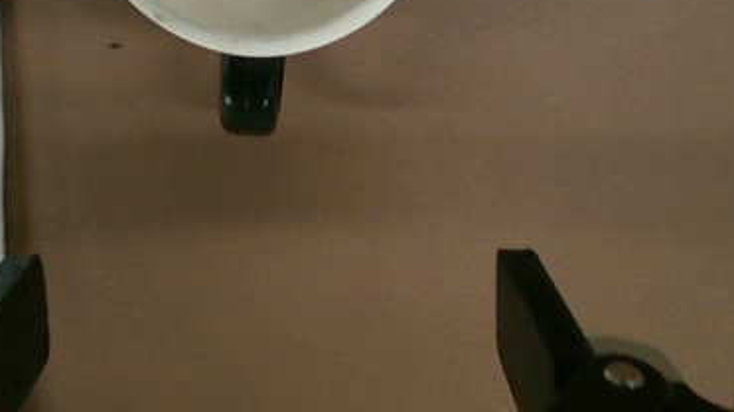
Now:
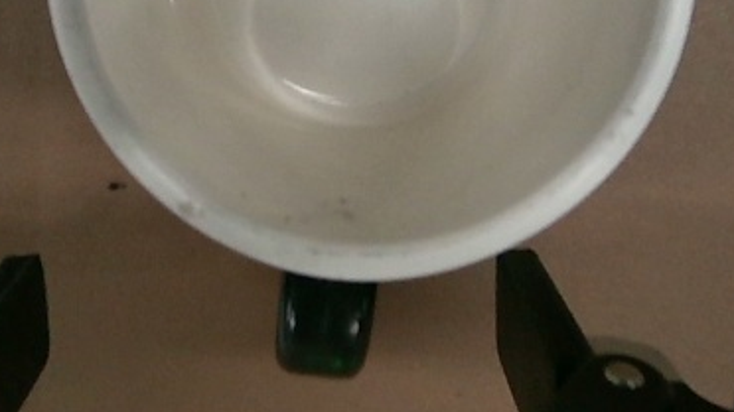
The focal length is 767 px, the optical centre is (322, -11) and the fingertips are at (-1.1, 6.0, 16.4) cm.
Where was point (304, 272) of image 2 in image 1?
[231, 53]
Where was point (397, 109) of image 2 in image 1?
out of view
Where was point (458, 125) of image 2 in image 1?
out of view
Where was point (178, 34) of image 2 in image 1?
out of view
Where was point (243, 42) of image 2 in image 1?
out of view
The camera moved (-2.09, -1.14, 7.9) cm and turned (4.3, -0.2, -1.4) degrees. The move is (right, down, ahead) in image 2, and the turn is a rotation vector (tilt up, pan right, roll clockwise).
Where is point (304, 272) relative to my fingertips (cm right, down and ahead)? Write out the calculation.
Match in image 1: (231, 53)
Lens distortion: small
Without the rotation = (231, 53) rotated by (-4.3, 0.2, 1.4) degrees = (231, 109)
Parallax in y = 109 - 272 = -163 px
Pixels from centre = 109 - (-11) = 120 px
Depth = (focal length * move down - pixels from centre * move ahead) / parallax = (767 * (-1.14) - 120 * 7.9) / (-163) = (-874.38 - 948) / (-163) = -1822.38 / (-163) = 11.2 cm
Right of the camera = (x - centre x) * depth / focal length = (304 - 322) * 11.2 / 767 = -0.3 cm
Down from the camera = (y - centre y) * depth / focal length = (272 - (-11)) * 11.2 / 767 = 4.1 cm
From the fingertips = (right, down, depth) - fingertips = (-0.3, 4.1, 11.2) - (-1.1, 6.0, 16.4) = (0.8, -1.9, -5.2) cm
Would the fingertips close on that exact spot? no
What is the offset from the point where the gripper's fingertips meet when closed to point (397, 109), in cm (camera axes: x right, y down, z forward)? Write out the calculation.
Match in image 1: out of view, so can't triangulate
Depth: about 18.7 cm
Right of the camera = (x - centre x) * depth / focal length = (397 - 322) * 18.7 / 767 = 1.8 cm
Down from the camera = (y - centre y) * depth / focal length = (109 - (-11)) * 18.7 / 767 = 2.9 cm
From the fingertips = (right, down, depth) - fingertips = (1.8, 2.9, 18.7) - (-1.1, 6.0, 16.4) = (2.9, -3.1, 2.3) cm
Would the fingertips close on that exact spot? no
